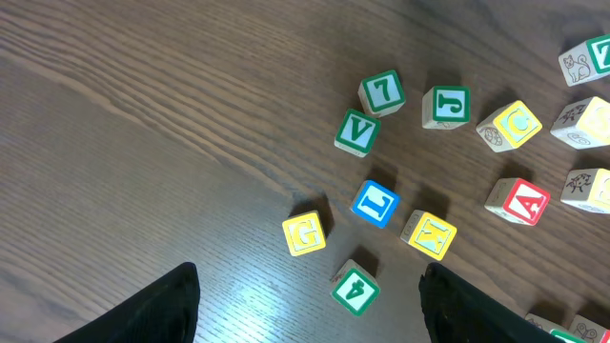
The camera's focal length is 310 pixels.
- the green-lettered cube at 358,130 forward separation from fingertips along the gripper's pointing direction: 17.6 cm.
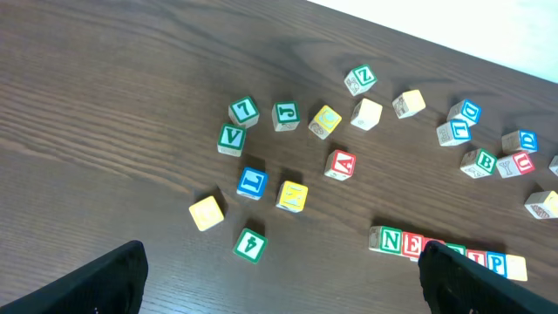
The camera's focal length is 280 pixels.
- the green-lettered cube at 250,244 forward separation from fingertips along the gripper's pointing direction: 17.4 cm.
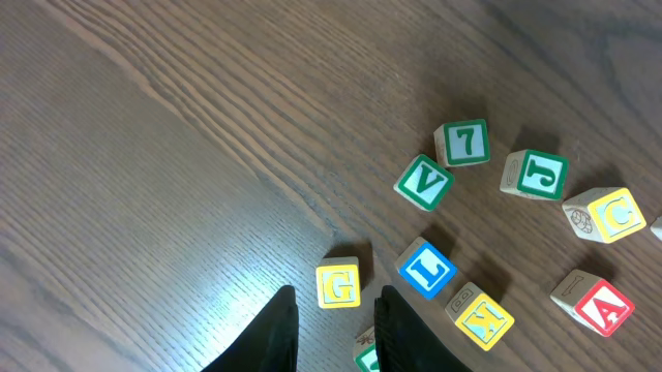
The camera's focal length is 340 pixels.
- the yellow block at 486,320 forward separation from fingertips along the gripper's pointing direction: 9.6 cm.
